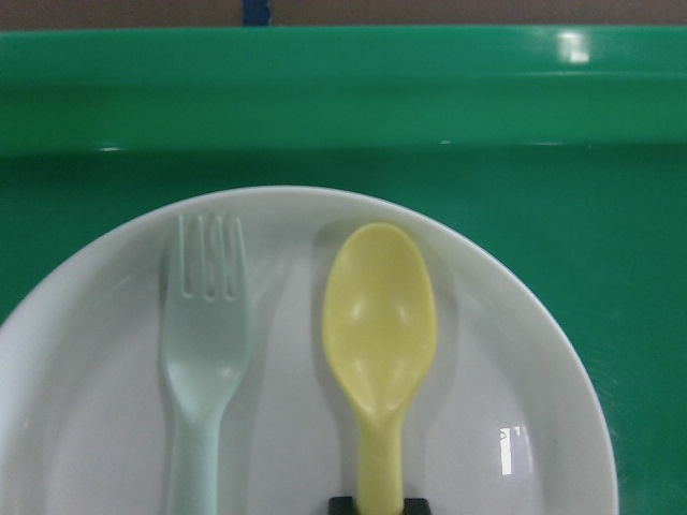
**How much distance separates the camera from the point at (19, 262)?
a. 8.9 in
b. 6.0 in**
b

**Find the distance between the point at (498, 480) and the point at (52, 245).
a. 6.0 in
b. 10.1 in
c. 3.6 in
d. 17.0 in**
a

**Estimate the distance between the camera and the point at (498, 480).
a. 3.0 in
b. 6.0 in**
b

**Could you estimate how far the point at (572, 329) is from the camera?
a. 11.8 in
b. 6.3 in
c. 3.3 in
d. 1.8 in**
b

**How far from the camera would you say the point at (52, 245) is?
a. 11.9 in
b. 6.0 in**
b

